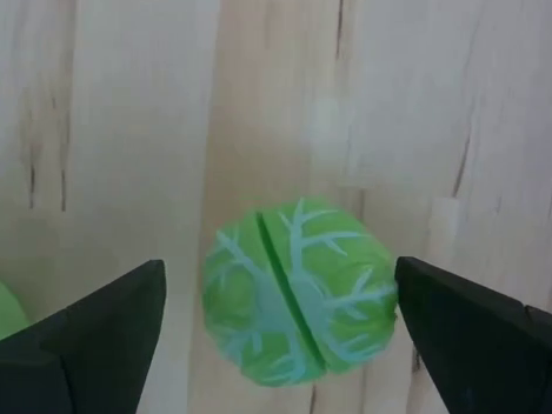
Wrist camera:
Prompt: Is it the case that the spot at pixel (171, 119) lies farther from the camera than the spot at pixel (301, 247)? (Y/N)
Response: Y

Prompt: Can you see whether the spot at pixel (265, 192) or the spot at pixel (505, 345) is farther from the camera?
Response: the spot at pixel (265, 192)

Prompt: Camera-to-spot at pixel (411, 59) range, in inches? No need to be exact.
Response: 5 inches

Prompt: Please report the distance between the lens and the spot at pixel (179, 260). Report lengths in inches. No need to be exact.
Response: 5 inches

